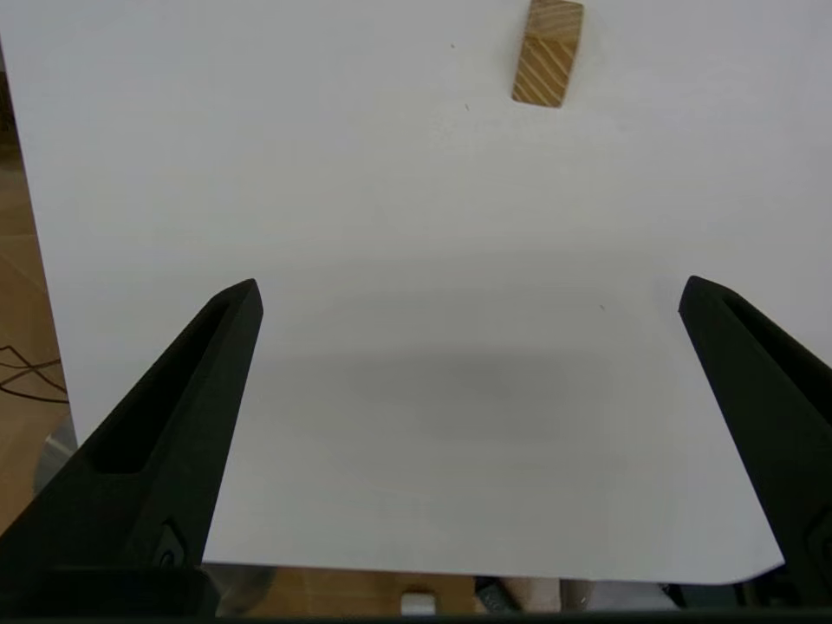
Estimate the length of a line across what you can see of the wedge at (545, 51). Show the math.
True size ~ 2.5 cm
Edge pixels: (521, 47), (575, 57)
Apparent size = sqrt((575 - 521)**2 + (57 - 47)**2) = 55 px
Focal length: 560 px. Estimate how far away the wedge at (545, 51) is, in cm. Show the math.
Distance = focal length * true size / apparent size = 560 * 2.5 / 55 = 25.5 cm
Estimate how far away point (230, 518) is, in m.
0.350
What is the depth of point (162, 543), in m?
0.074
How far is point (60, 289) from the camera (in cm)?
32.9
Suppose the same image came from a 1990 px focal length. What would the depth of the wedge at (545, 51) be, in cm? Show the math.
Distance = focal length * true size / apparent size = 1990 * 2.5 / 55 = 90.5 cm
